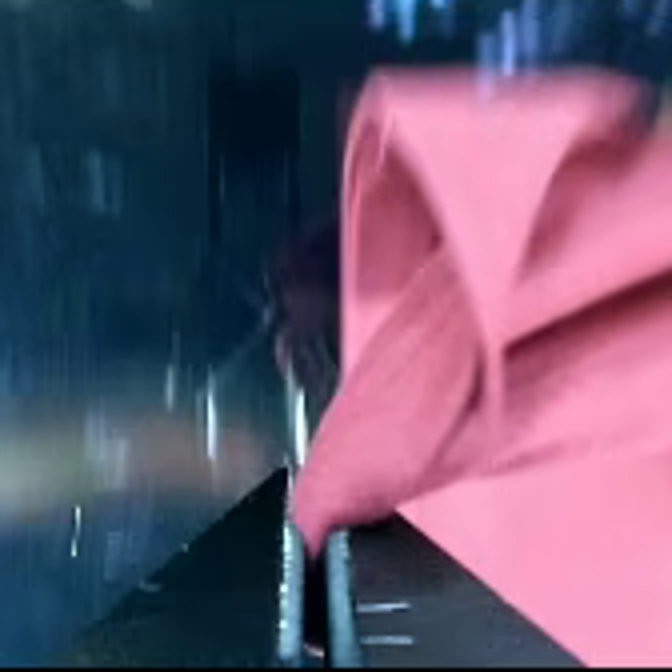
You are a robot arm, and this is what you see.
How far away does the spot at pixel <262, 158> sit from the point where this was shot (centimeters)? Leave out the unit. 20.5
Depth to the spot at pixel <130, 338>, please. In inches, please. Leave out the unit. 8.3
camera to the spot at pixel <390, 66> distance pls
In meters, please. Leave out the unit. 0.204
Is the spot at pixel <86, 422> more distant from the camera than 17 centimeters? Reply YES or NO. YES
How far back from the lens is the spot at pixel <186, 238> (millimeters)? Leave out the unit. 208
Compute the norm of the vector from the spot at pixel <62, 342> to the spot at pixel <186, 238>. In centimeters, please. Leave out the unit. 3.6
